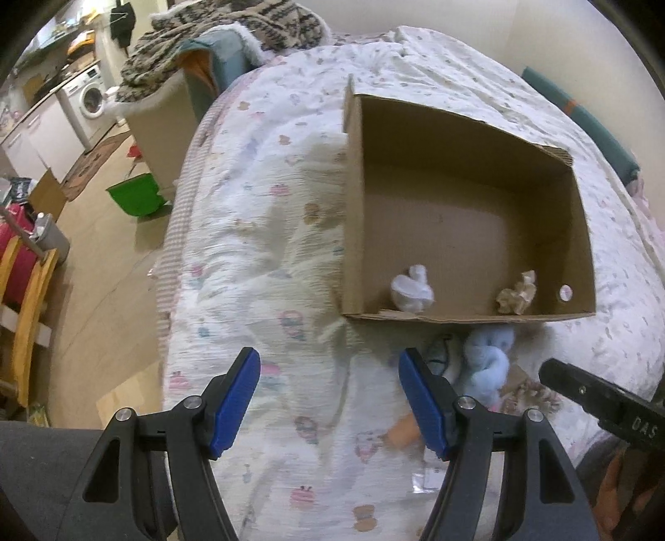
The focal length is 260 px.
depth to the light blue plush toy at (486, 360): 160 mm.
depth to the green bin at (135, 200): 791 mm.
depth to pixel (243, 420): 194 mm.
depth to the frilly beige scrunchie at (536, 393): 190 mm.
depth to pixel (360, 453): 180 mm.
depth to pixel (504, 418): 64 mm.
